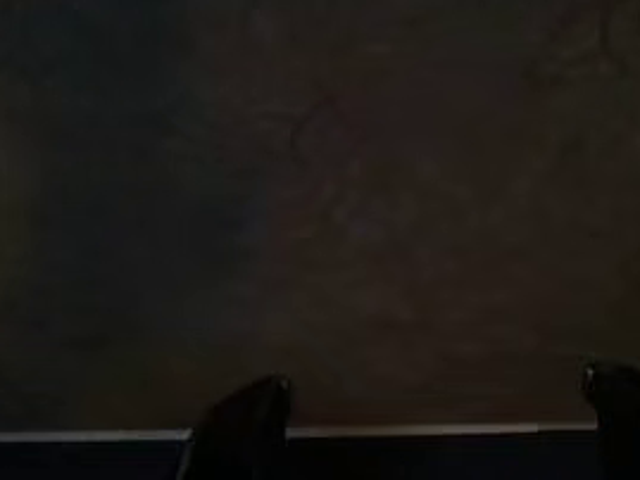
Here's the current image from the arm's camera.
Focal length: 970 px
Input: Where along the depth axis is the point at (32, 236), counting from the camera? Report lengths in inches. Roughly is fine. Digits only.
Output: 17
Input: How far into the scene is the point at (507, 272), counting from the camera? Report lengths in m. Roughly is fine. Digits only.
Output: 0.46
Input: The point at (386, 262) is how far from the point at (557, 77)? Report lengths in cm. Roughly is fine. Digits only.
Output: 16
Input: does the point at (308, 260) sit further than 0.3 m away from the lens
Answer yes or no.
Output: yes
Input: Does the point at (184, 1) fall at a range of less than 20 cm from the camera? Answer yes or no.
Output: no
